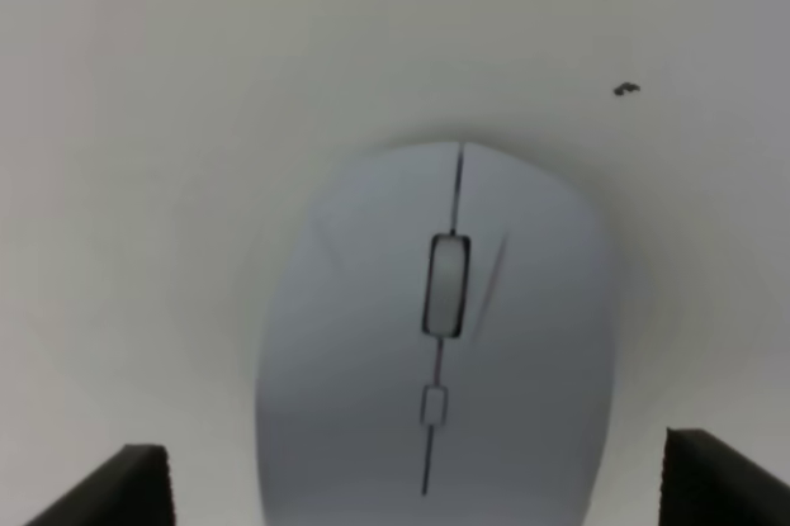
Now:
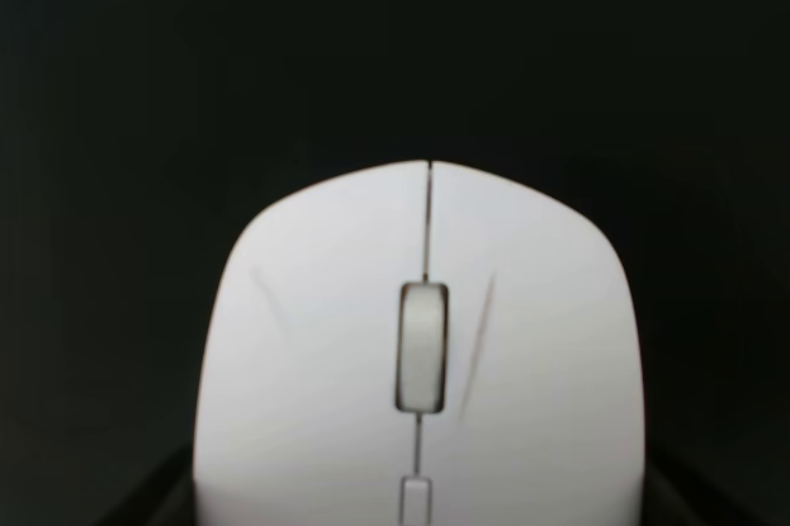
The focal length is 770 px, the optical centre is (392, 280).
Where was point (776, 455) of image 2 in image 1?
out of view
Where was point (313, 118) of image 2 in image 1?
out of view
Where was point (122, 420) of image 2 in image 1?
out of view
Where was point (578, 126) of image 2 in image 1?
out of view
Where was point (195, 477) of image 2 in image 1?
moved
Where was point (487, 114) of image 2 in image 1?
out of view
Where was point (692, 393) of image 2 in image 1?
out of view
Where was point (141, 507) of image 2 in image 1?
on the gripper
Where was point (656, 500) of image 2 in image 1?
on the gripper
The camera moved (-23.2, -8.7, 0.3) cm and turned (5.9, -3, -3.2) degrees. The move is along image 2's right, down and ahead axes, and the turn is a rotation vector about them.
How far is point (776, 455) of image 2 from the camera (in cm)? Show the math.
In image 1: out of view, so can't triangulate
Depth ≈ 15.0 cm
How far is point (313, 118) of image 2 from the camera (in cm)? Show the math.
In image 1: out of view, so can't triangulate
Depth ≈ 15.0 cm
